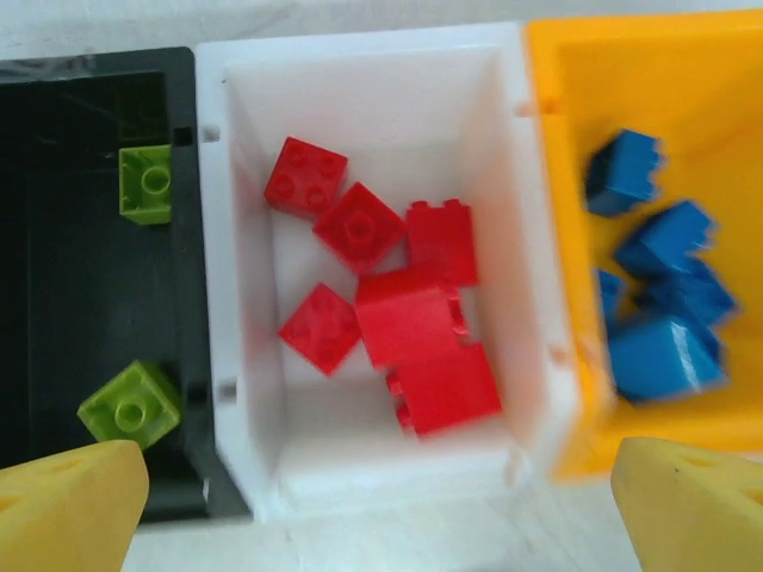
If the photo were rotated a quarter turn counterclockwise, would the black bin at <72, 274> end up nearer the bottom or top? bottom
If the black bin at <72, 274> were nudged toward the picture's centre line, which way would it travel, left or right? right
